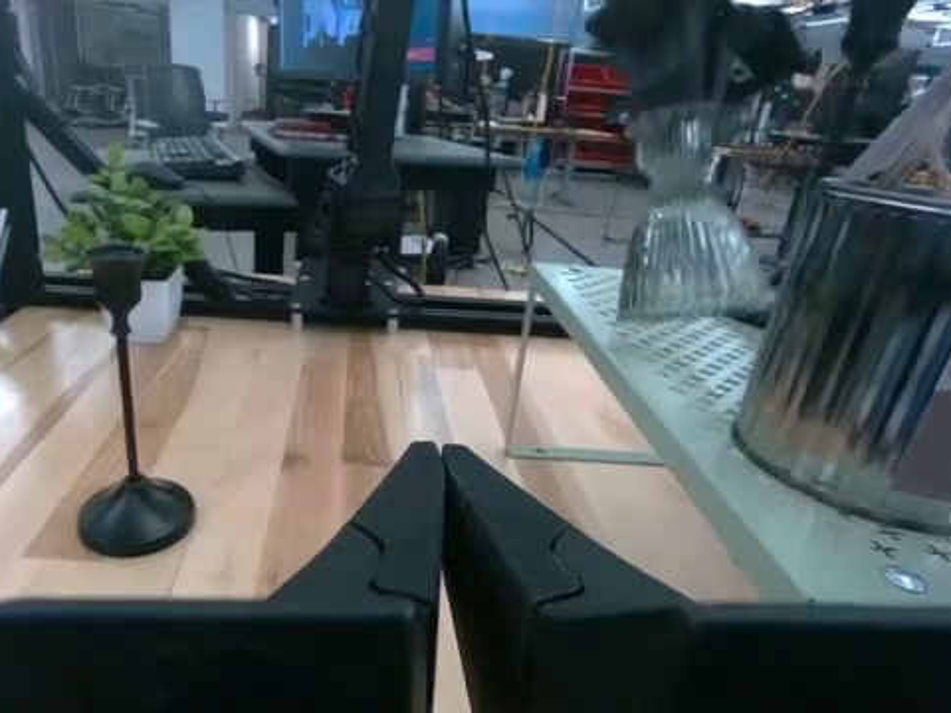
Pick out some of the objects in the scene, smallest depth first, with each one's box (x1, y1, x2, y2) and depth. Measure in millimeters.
1. black candlestick holder: [79, 244, 194, 557]; 377 mm
2. potted green plant: [44, 147, 204, 343]; 579 mm
3. black keyboard: [153, 137, 246, 180]; 1166 mm

